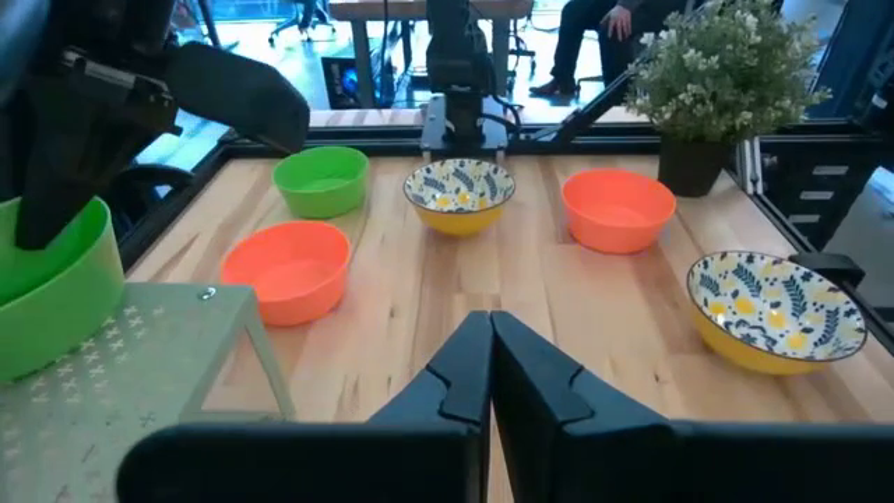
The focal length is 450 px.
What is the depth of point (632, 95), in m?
0.518
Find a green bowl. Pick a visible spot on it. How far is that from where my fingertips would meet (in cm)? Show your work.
Where the fingertips would meet: at (492, 335), depth ~ 11.0 cm
Green bowl: at (321, 173), depth ~ 60.6 cm
Ahead = object depth - fingertip depth = 60.6 - 11.0 = 49.6 cm
Right of the fingertips ~ -18.2 cm
Down from the fingertips ~ -12.9 cm
Straight-line distance = sqrt(ahead**2 + right**2 + down**2) = sqrt(49.6**2 + (-18.2)**2 + (-12.9)**2) = 54.4 cm
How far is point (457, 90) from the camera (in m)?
0.615
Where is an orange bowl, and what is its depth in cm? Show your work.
Location: (289, 259)
Edge pixels: (221, 273), (345, 273)
Apparent size = 345 - 221 = 124 px
Real size ~ 11.9 cm
Distance = focal length * real size / apparent size = 450 * 11.9 / 124 = 43.2 cm
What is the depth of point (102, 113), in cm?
18.5
